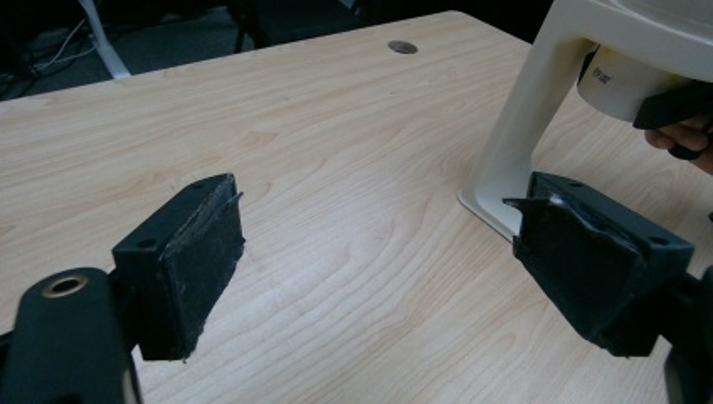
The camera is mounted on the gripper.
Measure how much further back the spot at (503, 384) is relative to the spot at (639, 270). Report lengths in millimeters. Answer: 171
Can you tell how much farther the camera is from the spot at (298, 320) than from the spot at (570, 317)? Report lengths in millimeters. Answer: 165
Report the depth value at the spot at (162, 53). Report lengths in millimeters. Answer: 1794
